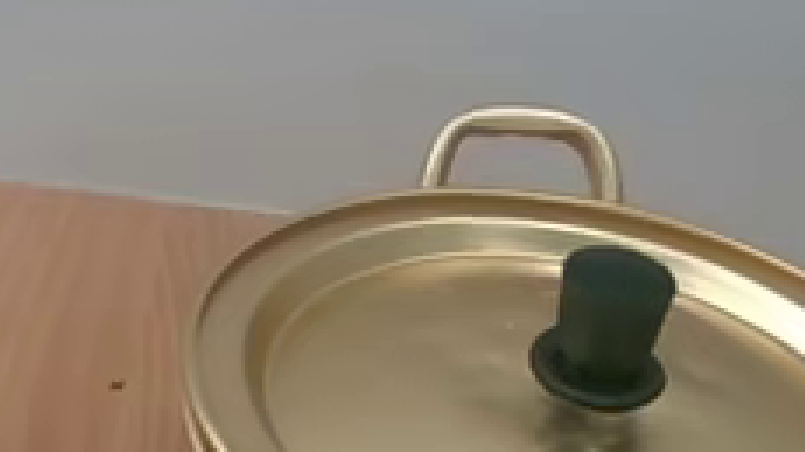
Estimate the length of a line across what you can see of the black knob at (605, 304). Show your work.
Real size ≈ 3.2 cm
Edges: (593, 406), (612, 246)
Size in the image = √((612 - 593)² + (406 - 246)²) = 161 px
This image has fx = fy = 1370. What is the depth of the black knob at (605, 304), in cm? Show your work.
Depth = focal length × real size / size in the image = 1370 × 3.2 / 161 = 27.2 cm
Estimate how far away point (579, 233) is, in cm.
34.3
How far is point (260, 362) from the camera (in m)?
0.29
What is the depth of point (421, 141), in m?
0.48
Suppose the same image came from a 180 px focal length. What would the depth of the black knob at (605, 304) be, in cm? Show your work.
Depth = focal length × real size / size in the image = 180 × 3.2 / 161 = 3.6 cm
